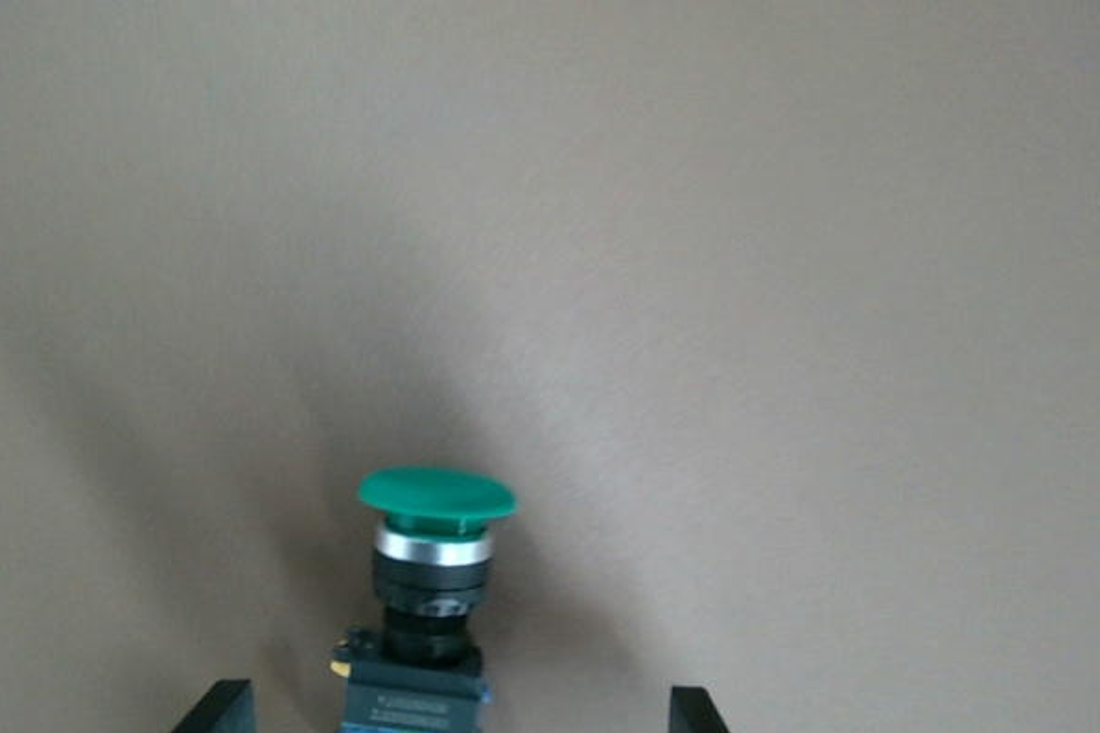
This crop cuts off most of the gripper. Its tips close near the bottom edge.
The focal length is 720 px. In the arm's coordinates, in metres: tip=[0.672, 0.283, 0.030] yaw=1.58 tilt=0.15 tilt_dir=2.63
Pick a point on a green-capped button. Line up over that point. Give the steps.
Green-capped button: pixel (433, 501)
Spot straight below the gripper: (467, 694)
Offset right in the image ≈ -0.008 m
Offset up in the image ≈ 0.047 m
Image right, in the arm's axes = (cos(yaw), sin(yaw)) = (cos(1.58), sin(1.58)) = (-0.009, 1.000)
Image up, in the arm's axes = (-sin(yaw), cos(yaw)) = (-1.000, -0.009)
Move = offset right × image right + offset up × image up = -0.008 × (-0.009, 1.000) + 0.047 × (-1.000, -0.009) = (-0.047, -0.008) m
New position = tip + move = (0.672, 0.283) + (-0.047, -0.008) = (0.625, 0.275) m
Distance to move = √((-0.047)² + (-0.008)²) = 0.048 m
Lined up to begin with (within 0.02 m)? 0.048 ≥ 0.02, so no
